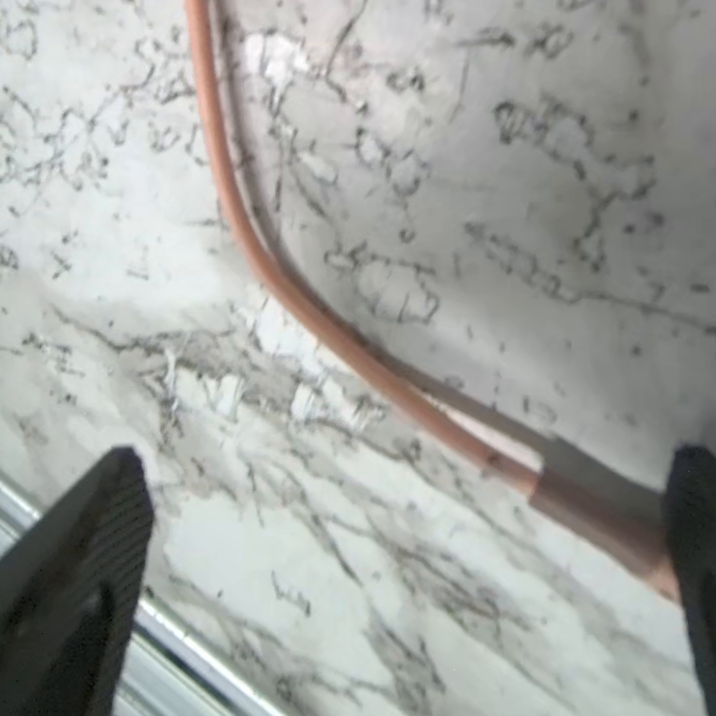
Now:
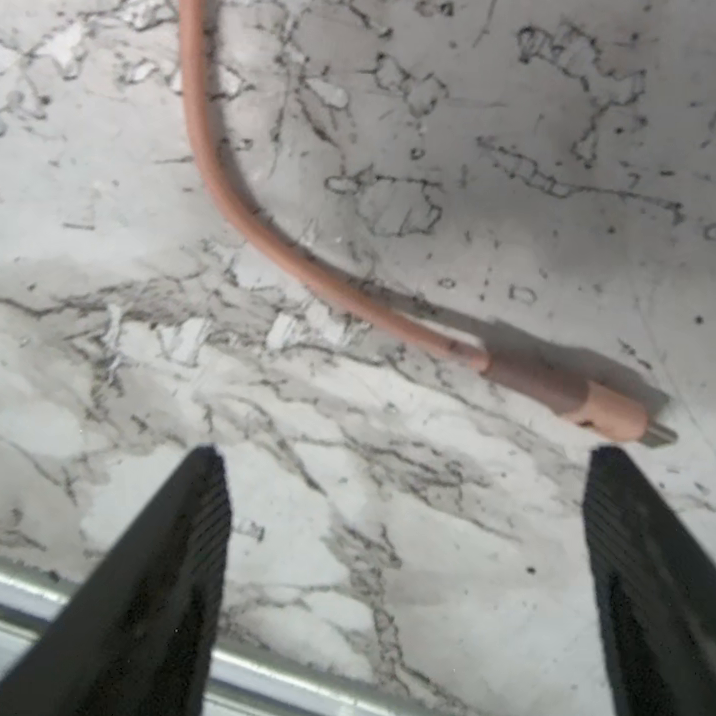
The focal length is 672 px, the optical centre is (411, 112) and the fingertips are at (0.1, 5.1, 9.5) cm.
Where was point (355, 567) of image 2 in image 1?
[399, 675]
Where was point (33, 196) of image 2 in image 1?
[105, 244]
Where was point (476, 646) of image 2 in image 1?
out of view
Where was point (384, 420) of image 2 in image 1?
[408, 521]
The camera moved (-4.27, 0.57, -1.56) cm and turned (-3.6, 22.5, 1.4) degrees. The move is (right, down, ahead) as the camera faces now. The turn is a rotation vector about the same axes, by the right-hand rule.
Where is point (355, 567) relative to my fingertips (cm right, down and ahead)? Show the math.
Match in image 1: (399, 675)
Lens distortion: small
Without the rotation = (399, 675) rotated by (3.6, -22.5, -1.4) degrees = (141, 652)
Shift in x = 141 − 355 = -214 px
Pixels from centre = 141 − 411 = -270 px
Depth = (focal length × move right − pixels from centre × move ahead) ÷ shift = (672 × (-4.27) − (-270) × (-1.56)) ÷ (-214) = (-2869.44 − 421.2) ÷ (-214) = -3290.64 ÷ (-214) = 15.4 cm
Right of the camera ≈ -1.3 cm
Down from the camera ≈ 9.8 cm
Offset = (right, down, depth) − fingertips = (-1.3, 9.8, 15.4) − (0.1, 5.1, 9.5) = (-1.4, 4.7, 5.9) cm
Is that point where the fingertips would close? no
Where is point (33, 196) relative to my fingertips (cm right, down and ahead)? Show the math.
Match in image 1: (105, 244)
Lens distortion: small
Without the rotation = (105, 244) rotated by (3.6, -22.5, -1.4) degrees = (-297, 250)
Shift in x = -297 − 33 = -330 px
Pixels from centre = -297 − 411 = -708 px
Depth = (focal length × move right − pixels from centre × move ahead) ÷ shift = (672 × (-4.27) − (-708) × (-1.56)) ÷ (-330) = (-2869.44 − 1104.48) ÷ (-330) = -3973.92 ÷ (-330) = 12.0 cm
Right of the camera = (x − centre x) × depth ÷ focal length = (33 − 411) × 12.0 ÷ 672 = -6.8 cm
Down from the camera = (y − centre y) × depth ÷ focal length = (196 − 112) × 12.0 ÷ 672 = 1.5 cm
Offset = (right, down, depth) − fingertips = (-6.8, 1.5, 12.0) − (0.1, 5.1, 9.5) = (-6.9, -3.6, 2.5) cm
Is that point where the fingertips would close? no
